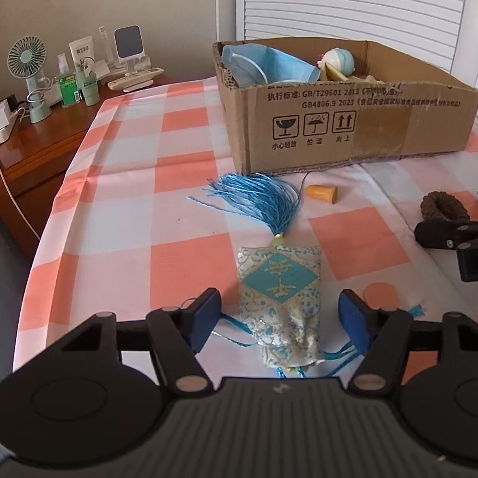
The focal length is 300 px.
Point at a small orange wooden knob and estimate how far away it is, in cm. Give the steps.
Pixel: (323, 194)
Endpoints: (304, 192), (337, 195)
Apparent size = sqrt((337 - 304)**2 + (195 - 192)**2) = 33 px
Physical size ~ 2.6 cm
Distance = focal length * physical size / apparent size = 300 * 2.6 / 33 = 23.6 cm
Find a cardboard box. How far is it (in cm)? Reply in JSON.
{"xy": [349, 121], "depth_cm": 22.9}
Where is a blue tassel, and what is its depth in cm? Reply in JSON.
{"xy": [262, 200], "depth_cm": 22.3}
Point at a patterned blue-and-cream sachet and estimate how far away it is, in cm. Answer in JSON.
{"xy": [280, 304], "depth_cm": 13.9}
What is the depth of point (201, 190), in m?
0.23
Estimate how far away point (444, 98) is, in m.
0.23
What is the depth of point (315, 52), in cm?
40.8
